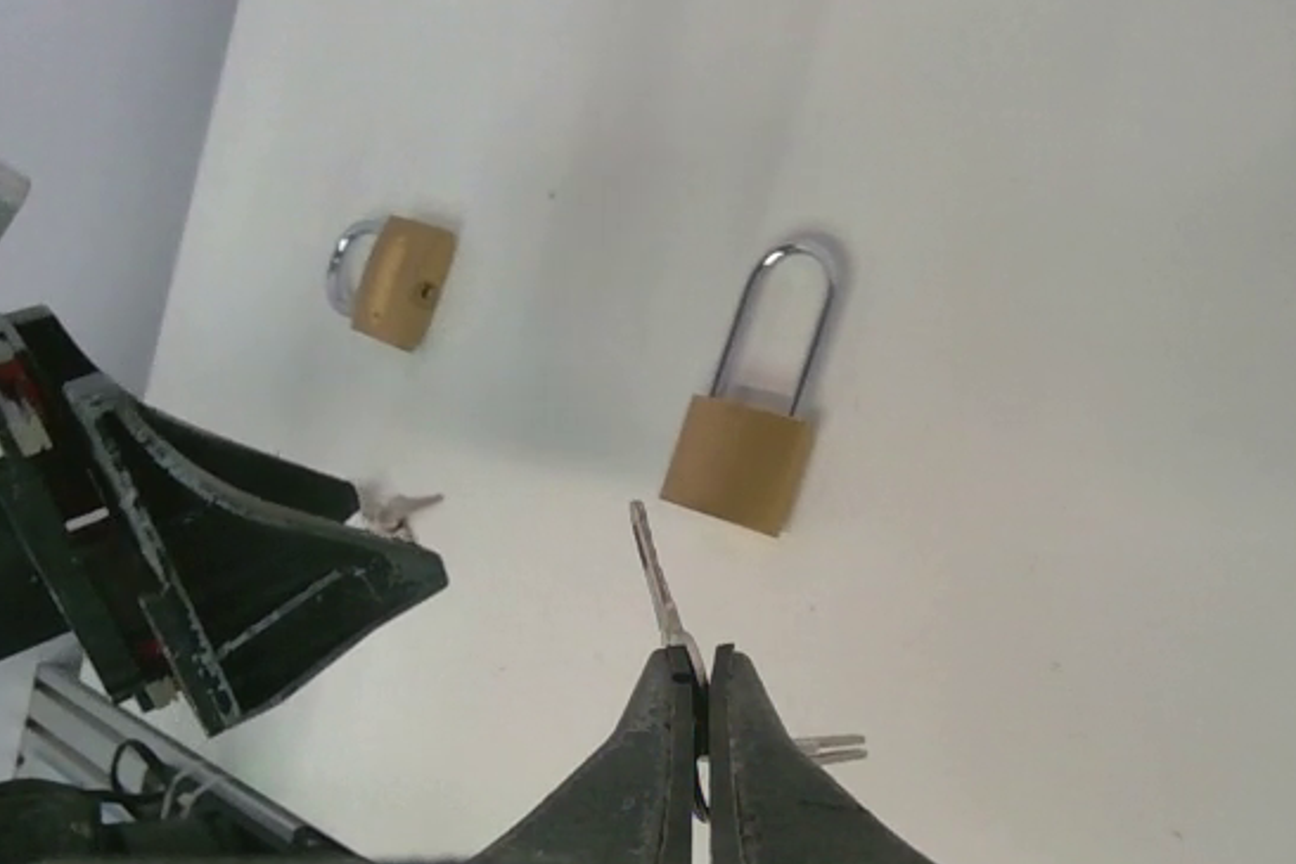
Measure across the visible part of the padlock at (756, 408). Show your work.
Real span ≈ 11.5 cm
Edge pixels: (721, 516), (811, 245)
Span in the image = sqrt((811 - 721)^2 + (516 - 245)^2) = 286 px
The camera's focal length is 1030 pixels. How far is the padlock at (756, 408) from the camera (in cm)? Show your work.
Depth = focal length * real span / span in the image = 1030 * 11.5 / 286 = 41.4 cm
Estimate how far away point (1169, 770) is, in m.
0.30
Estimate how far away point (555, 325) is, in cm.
48.7
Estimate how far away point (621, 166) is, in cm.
47.6
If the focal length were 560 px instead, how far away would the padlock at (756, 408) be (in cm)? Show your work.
Depth = focal length * real span / span in the image = 560 * 11.5 / 286 = 22.5 cm
